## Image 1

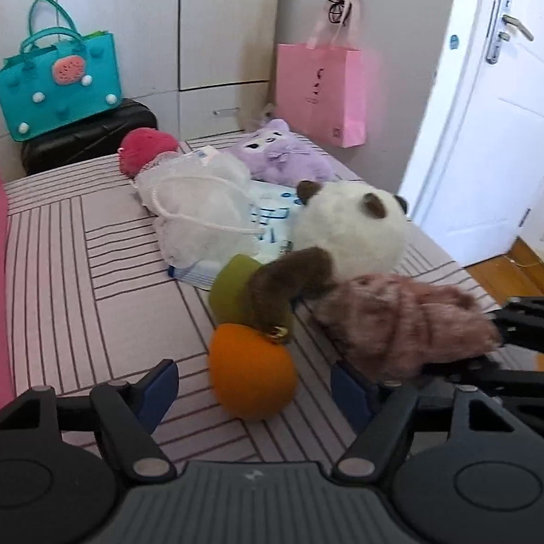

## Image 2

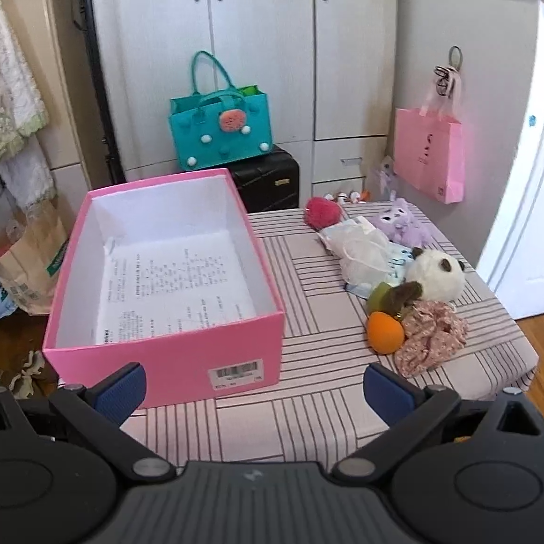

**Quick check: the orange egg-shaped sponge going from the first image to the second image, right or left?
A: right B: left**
A

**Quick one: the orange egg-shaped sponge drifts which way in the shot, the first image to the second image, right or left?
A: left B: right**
B

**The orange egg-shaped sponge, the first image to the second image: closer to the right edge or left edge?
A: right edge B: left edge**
A

